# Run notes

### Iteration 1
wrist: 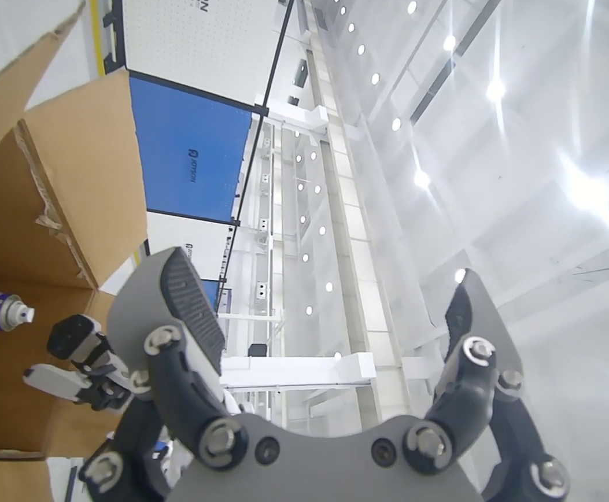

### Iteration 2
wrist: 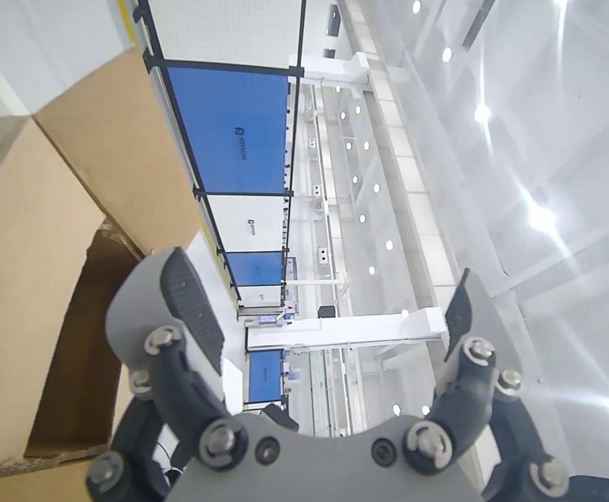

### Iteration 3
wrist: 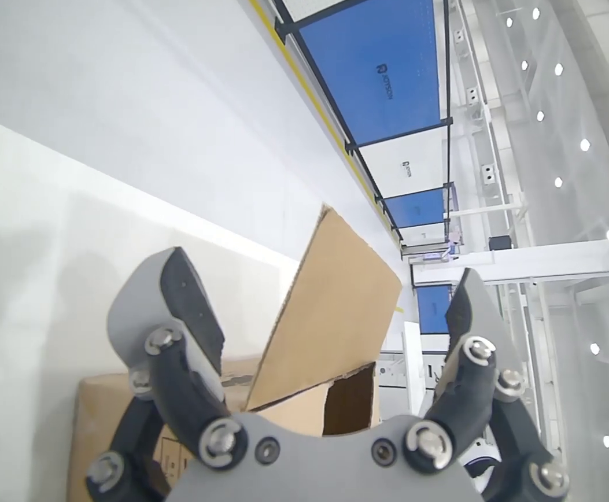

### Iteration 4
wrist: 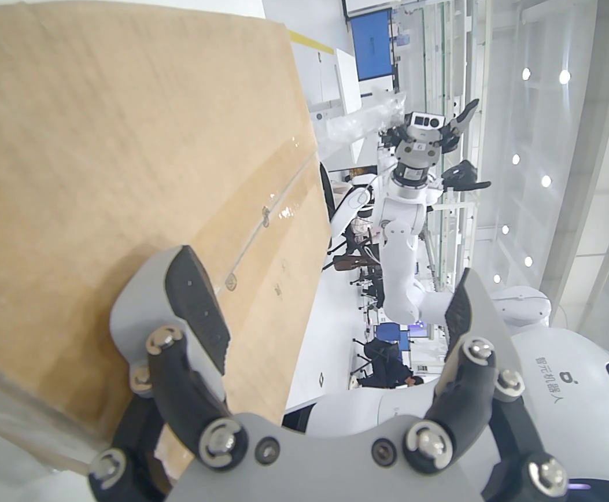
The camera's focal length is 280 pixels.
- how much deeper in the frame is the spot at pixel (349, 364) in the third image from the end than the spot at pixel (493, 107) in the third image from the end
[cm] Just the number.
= 273.5
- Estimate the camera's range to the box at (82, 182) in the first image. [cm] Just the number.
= 31.0
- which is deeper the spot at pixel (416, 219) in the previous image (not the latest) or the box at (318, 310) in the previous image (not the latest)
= spot at pixel (416, 219) in the previous image (not the latest)
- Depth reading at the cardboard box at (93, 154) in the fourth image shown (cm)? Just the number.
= 8.7
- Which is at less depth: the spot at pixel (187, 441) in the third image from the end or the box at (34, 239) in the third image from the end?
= spot at pixel (187, 441) in the third image from the end
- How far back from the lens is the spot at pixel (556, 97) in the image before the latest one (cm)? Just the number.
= 424.3
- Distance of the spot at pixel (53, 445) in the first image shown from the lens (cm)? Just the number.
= 32.7
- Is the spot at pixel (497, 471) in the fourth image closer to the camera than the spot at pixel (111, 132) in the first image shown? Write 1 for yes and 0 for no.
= 1
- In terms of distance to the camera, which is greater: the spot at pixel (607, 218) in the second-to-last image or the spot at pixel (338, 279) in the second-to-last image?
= spot at pixel (607, 218) in the second-to-last image
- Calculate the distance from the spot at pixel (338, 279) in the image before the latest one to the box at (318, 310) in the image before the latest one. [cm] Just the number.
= 2.8
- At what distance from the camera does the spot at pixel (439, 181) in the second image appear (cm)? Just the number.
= 519.1
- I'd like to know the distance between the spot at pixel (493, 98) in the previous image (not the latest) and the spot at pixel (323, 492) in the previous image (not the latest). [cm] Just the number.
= 722.6
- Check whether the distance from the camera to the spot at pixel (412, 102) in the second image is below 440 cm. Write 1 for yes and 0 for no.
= 0
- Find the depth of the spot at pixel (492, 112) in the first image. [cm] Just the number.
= 407.8
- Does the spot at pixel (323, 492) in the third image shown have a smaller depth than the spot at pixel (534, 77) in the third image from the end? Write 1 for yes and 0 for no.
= 1
